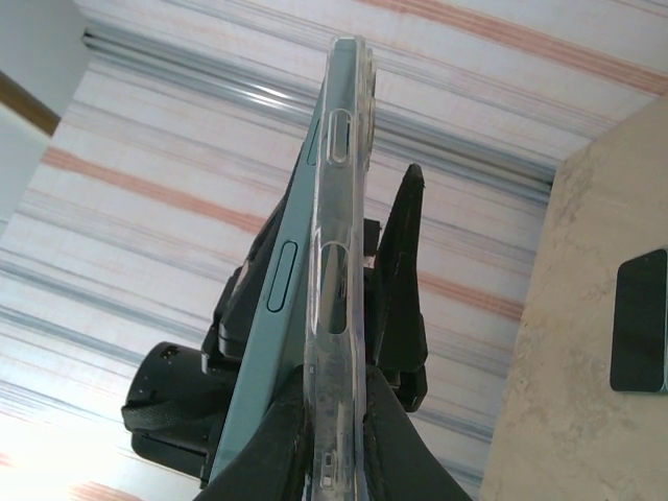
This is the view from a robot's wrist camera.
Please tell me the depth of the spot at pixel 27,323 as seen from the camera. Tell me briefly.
About 73.1 centimetres.

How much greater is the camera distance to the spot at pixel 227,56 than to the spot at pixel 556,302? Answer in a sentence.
The spot at pixel 227,56 is 16.3 centimetres farther back.

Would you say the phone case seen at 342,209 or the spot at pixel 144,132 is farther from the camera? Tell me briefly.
Looks like the spot at pixel 144,132.

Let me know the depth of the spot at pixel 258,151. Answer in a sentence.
It's 80.0 centimetres away.

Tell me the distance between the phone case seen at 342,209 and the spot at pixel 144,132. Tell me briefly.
Approximately 83.2 centimetres.

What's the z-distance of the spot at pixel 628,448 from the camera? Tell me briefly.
Roughly 39.3 centimetres.

